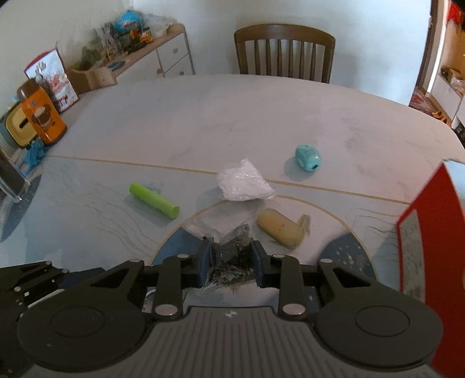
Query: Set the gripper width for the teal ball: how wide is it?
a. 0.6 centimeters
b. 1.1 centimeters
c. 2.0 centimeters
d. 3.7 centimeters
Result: d
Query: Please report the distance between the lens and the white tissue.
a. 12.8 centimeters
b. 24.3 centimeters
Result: b
